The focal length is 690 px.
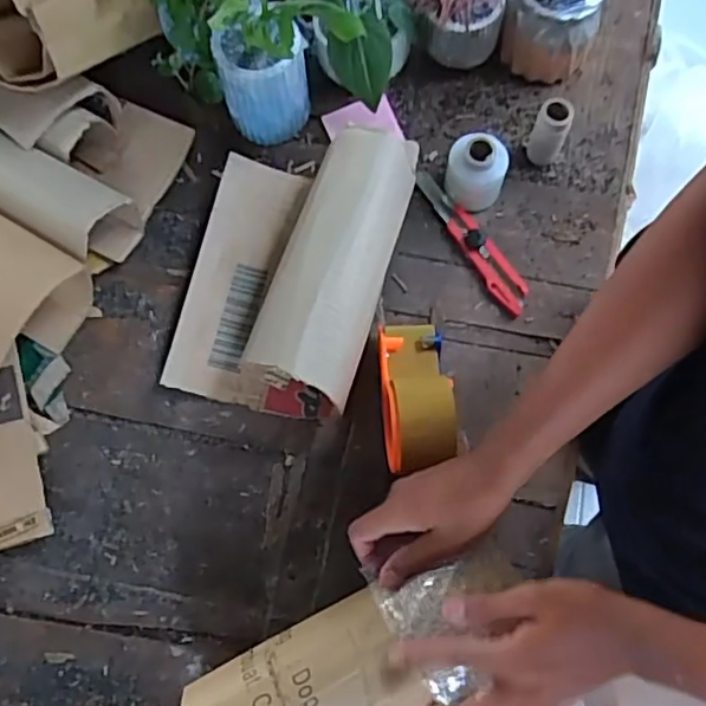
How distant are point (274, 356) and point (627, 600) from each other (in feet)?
1.099

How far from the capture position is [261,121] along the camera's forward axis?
74.5cm

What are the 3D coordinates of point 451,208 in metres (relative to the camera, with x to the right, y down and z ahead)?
(0.105, -0.149, 0.740)

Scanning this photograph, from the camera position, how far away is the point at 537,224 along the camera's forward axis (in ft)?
2.458

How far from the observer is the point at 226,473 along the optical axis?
655 mm

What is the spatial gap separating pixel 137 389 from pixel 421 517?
13.05 inches

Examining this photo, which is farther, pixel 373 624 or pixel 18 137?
pixel 18 137

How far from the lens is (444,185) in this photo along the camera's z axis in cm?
76.3

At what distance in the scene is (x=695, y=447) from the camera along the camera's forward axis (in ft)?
1.475

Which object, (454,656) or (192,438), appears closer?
(454,656)

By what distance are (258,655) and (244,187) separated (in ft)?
1.522

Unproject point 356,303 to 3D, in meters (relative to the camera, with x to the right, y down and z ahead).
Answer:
(0.004, -0.042, 0.630)

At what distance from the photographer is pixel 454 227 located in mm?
737

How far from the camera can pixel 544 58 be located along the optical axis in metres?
0.782

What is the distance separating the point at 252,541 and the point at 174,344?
0.202 meters

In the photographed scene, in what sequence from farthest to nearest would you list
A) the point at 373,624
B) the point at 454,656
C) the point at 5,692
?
the point at 5,692, the point at 373,624, the point at 454,656

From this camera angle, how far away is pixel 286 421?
666mm

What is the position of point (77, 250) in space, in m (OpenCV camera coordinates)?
(-0.258, -0.093, 0.667)

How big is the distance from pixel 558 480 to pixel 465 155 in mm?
337

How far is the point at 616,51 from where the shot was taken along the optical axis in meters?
0.824

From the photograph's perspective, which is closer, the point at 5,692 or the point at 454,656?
the point at 454,656

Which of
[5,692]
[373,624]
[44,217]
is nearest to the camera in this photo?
[373,624]

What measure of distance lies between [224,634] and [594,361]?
39.8 cm
